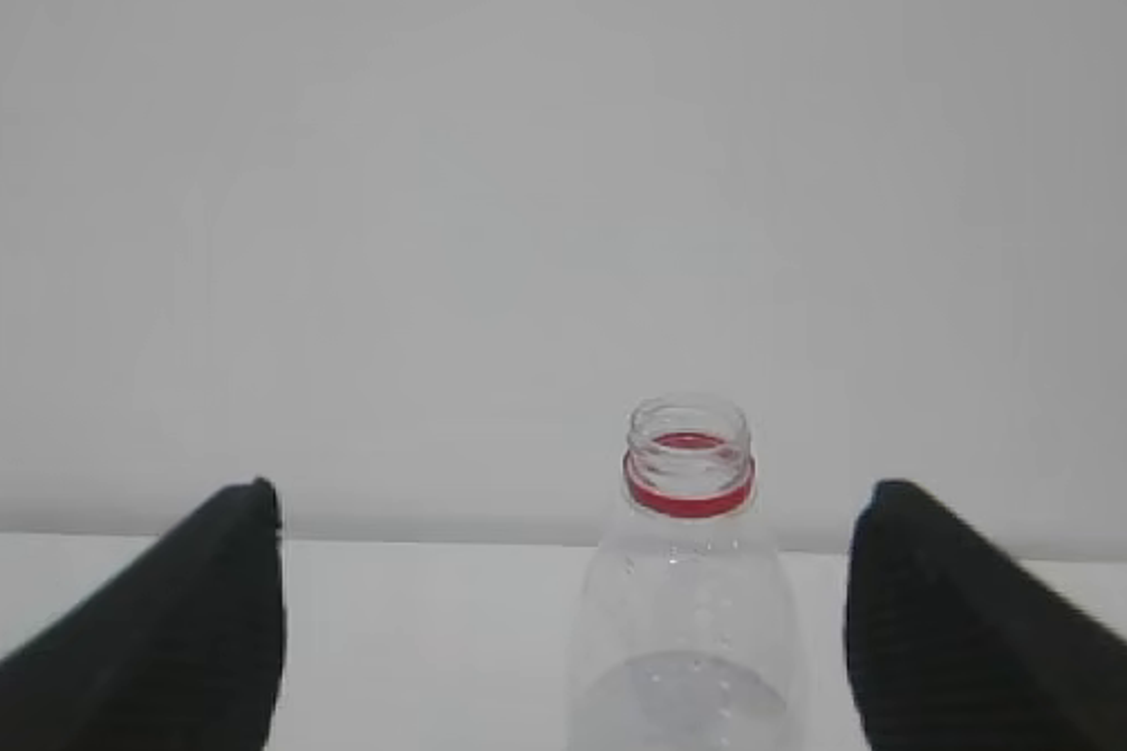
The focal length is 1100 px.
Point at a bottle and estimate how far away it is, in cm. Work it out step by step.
Position in the image: (686, 693)
Edges: (572, 633), (796, 633)
Apparent span = 796 - 572 = 224 px
Physical span ≈ 5.7 cm
Distance = focal length · physical span / apparent span = 1100 · 5.7 / 224 = 28.0 cm
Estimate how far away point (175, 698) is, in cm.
8.7
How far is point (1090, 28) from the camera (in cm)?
45.6
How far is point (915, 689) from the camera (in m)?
0.10
